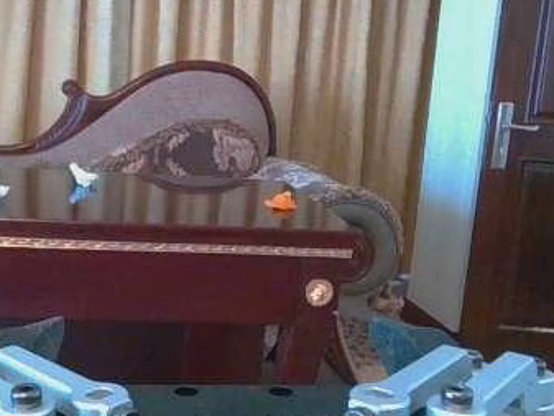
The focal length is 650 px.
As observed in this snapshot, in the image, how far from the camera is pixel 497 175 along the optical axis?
96.93 inches

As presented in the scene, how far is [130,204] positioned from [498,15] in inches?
72.53

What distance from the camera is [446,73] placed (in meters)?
2.78

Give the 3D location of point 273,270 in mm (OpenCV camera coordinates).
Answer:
(-7, 93, 979)

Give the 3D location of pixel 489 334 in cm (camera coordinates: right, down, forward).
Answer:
(79.0, 47.6, 257.8)

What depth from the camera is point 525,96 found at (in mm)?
2414

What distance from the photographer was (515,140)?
2.44 metres

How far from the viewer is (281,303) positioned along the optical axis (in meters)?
1.00

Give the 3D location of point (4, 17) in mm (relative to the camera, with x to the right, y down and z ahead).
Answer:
(-1239, -871, 2760)

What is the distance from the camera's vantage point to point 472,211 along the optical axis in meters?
2.54

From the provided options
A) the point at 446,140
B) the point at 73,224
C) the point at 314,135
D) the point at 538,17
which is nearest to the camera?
the point at 73,224

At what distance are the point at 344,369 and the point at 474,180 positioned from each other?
1035 mm

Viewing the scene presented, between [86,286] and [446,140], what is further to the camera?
[446,140]

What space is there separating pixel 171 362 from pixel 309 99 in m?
2.03

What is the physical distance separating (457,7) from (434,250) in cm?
100.9

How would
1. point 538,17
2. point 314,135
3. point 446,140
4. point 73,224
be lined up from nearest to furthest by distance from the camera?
point 73,224, point 538,17, point 446,140, point 314,135

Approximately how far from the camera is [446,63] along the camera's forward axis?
278.6cm

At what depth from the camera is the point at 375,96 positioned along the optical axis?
330.4 centimetres

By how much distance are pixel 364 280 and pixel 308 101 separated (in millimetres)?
1566

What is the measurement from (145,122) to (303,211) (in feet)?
4.75

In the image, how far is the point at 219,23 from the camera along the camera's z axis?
3.04 metres

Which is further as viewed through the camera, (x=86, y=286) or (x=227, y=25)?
(x=227, y=25)

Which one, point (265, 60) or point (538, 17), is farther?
point (265, 60)
